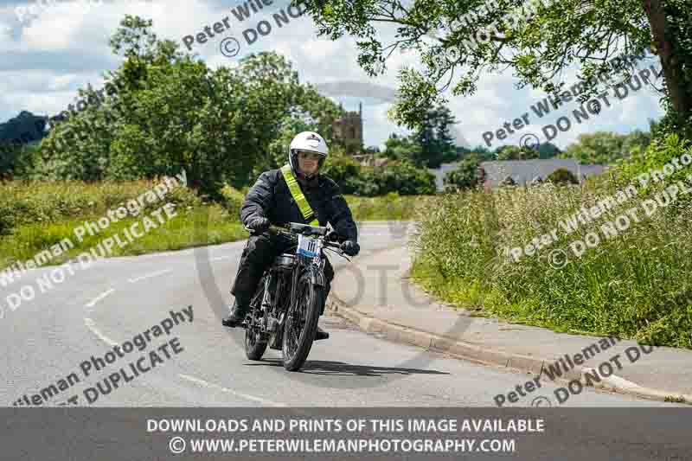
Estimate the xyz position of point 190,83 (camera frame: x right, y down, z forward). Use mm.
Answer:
(-8946, -8472, 52781)

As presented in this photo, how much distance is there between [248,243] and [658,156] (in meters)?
7.07

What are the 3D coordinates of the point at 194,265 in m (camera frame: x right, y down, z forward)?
(-3.79, 0.89, 22.88)

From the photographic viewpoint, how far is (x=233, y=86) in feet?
182

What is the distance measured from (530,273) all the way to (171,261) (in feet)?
44.1

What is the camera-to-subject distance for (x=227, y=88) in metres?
54.3

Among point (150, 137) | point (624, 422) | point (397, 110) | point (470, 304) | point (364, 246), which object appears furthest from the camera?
point (150, 137)

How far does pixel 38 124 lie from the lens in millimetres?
48312

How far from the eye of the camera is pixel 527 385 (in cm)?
858

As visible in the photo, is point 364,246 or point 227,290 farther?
point 364,246

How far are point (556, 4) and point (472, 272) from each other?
4.45 meters

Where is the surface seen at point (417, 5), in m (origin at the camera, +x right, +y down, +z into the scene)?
(1.28, -4.04, 16.45)

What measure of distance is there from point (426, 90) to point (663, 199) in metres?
6.10

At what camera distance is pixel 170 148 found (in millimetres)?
53375

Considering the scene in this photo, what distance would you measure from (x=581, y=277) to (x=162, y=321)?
590cm

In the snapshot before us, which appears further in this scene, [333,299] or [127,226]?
[127,226]

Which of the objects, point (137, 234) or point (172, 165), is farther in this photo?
point (172, 165)

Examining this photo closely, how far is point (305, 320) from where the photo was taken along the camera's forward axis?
8.48 meters

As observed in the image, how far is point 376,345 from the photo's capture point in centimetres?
1138

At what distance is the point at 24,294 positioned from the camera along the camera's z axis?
55.0ft

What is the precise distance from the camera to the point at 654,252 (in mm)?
10961

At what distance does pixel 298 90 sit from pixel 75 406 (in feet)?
203

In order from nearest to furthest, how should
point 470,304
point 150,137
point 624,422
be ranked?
point 624,422 → point 470,304 → point 150,137
